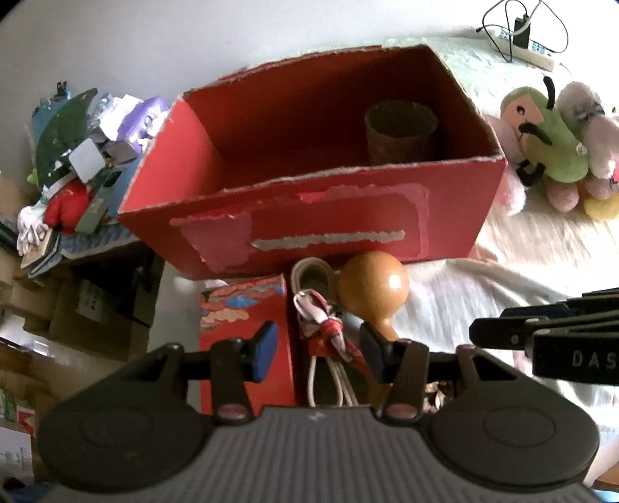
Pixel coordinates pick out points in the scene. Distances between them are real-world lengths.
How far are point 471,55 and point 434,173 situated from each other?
1.755 feet

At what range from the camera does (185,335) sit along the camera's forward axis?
0.286 meters

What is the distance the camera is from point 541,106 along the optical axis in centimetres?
20.7

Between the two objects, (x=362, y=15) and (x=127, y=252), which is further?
(x=362, y=15)

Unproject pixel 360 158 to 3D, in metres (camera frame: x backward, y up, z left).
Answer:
(-0.345, 0.124, -0.052)

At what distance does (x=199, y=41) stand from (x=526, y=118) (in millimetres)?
720

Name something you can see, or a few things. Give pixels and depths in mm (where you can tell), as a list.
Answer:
- box (310, 232): 219 mm
- cup (400, 132)

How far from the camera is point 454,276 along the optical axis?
0.251 meters

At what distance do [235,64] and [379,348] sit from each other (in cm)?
76.1

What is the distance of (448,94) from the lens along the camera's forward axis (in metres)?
0.220

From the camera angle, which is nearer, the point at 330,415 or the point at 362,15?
the point at 330,415

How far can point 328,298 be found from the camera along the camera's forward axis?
0.244 metres

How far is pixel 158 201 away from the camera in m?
0.255

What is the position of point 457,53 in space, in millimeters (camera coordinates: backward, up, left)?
(-449, 436, -296)

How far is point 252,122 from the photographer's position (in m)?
0.339

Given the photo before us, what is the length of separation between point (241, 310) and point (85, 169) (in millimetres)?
513

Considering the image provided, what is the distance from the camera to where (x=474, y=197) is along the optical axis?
0.575ft

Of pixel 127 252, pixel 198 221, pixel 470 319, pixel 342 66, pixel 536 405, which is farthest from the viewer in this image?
pixel 127 252
